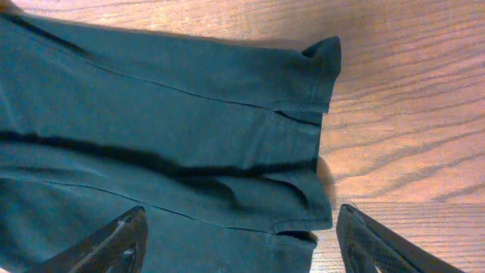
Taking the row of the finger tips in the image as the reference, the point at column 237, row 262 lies below it.
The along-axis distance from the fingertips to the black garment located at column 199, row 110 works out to 0.153 m.
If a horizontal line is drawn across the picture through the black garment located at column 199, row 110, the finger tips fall below it.
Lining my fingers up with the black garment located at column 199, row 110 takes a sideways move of 0.040 m left.
